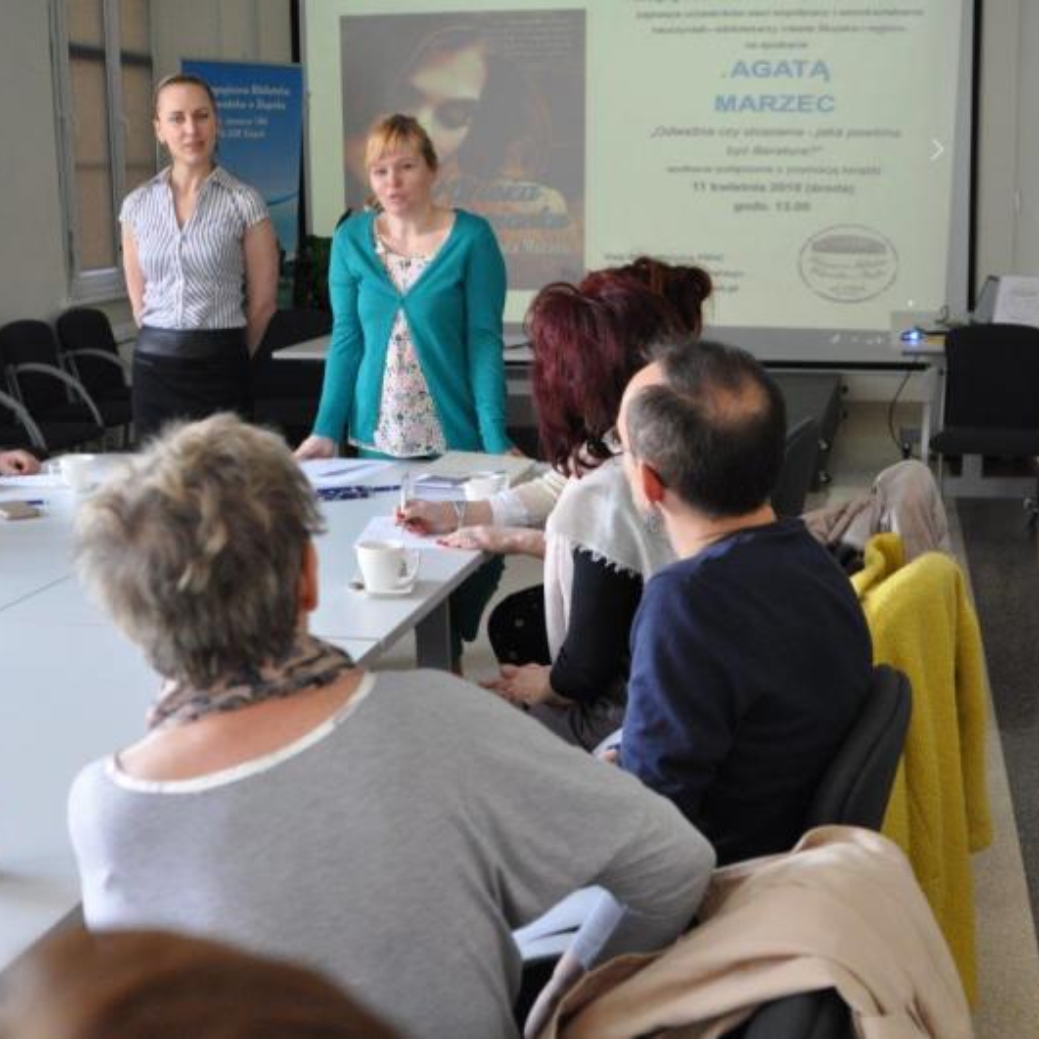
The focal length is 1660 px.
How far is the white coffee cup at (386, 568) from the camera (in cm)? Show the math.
Endpoints: (357, 567), (418, 567)
Actual span ≈ 10.6 cm
Apparent span = 418 - 357 = 61 px
Distance = focal length × actual span / apparent span = 1660 × 10.6 / 61 = 288.5 cm
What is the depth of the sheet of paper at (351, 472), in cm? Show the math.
Endpoints: (304, 473), (401, 471)
Actual span ≈ 23.9 cm
Apparent span = √((401 - 304)² + (473 - 471)²) = 97 px
Distance = focal length × actual span / apparent span = 1660 × 23.9 / 97 = 409.0 cm
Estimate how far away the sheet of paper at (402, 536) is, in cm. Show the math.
Endpoints: (353, 543), (442, 545)
Actual span ≈ 18.1 cm
Apparent span = √((442 - 353)² + (545 - 543)²) = 89 px
Distance = focal length × actual span / apparent span = 1660 × 18.1 / 89 = 337.6 cm
